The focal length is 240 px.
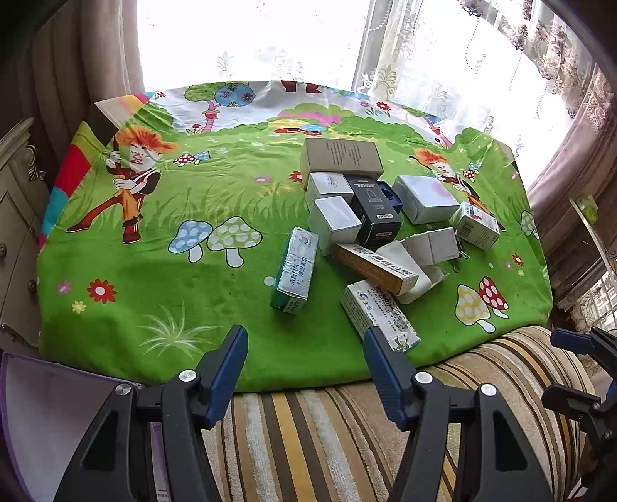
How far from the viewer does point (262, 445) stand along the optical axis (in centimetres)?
11.8

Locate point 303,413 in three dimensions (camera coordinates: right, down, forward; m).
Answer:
(0.000, 0.102, 0.143)

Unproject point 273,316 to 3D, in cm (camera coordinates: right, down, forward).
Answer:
(-2.6, 4.3, 19.9)

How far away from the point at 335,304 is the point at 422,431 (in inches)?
6.56

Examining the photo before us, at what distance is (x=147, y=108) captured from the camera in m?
0.326

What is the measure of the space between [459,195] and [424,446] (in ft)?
1.508

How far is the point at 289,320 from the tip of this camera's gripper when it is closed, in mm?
71

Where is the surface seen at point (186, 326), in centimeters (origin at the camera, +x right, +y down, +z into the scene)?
(-10.1, 5.1, 18.3)

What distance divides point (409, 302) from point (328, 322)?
82 mm

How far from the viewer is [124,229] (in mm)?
231

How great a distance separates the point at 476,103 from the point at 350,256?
2.710 ft

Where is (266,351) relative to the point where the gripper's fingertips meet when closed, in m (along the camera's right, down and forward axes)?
(-0.030, 0.033, 0.049)

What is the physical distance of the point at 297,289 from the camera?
0.594 ft

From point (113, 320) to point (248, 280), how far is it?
137 mm

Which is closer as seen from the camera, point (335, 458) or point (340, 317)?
point (335, 458)

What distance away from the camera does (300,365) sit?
176 mm

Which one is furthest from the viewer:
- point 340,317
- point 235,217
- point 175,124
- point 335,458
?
point 175,124

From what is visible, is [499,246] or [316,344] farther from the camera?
[499,246]

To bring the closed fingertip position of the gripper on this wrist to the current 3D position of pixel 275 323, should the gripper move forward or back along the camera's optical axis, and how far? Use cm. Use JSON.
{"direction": "forward", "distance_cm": 6.6}

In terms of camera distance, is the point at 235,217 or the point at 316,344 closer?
the point at 316,344

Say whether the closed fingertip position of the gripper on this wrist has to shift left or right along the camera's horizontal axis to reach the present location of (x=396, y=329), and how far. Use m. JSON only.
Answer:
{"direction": "right", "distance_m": 0.074}

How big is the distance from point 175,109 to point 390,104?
56.1 cm

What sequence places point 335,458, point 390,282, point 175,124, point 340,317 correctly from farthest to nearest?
point 175,124 → point 340,317 → point 390,282 → point 335,458

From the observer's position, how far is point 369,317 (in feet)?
0.591

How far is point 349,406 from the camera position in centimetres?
14.8

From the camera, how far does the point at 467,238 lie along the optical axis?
0.945 feet

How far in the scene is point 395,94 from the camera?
0.518m
